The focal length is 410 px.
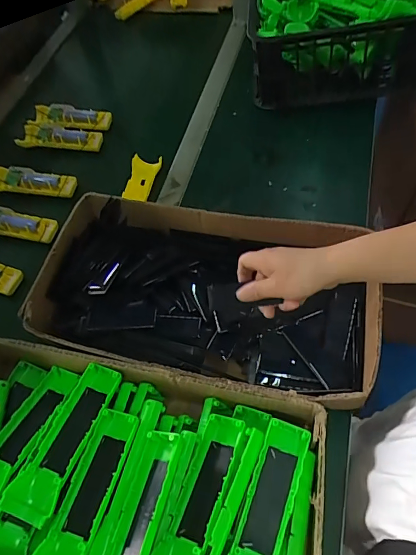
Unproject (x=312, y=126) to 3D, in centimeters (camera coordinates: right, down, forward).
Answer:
(20.5, -29.7, 80.8)

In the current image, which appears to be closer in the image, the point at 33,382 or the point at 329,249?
the point at 329,249

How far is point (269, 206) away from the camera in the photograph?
0.698 m

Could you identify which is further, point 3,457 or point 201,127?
point 201,127

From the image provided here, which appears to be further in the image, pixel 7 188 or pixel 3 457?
pixel 7 188

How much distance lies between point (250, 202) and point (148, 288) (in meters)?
0.247

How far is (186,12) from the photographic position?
1221 mm

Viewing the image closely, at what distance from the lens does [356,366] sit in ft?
1.607

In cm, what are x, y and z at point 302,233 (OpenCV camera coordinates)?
(12.8, -5.9, 55.5)

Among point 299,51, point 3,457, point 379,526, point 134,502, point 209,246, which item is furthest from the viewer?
point 299,51

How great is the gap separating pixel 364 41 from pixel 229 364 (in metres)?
0.611

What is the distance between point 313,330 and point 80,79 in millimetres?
1269

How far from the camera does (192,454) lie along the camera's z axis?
420 mm

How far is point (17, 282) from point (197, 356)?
0.334 meters

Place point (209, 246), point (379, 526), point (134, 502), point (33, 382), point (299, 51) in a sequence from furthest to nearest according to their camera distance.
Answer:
point (299, 51) → point (209, 246) → point (33, 382) → point (134, 502) → point (379, 526)

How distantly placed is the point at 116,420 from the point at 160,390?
0.230ft

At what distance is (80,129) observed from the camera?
2.758 ft

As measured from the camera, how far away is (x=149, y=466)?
42.2 centimetres

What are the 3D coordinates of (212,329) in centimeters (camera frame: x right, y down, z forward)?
(0.5, 6.8, 53.0)

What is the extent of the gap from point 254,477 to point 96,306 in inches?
11.16

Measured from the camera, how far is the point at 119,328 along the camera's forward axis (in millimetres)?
523

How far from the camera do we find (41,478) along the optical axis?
0.421 metres

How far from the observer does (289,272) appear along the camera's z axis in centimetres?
42.6
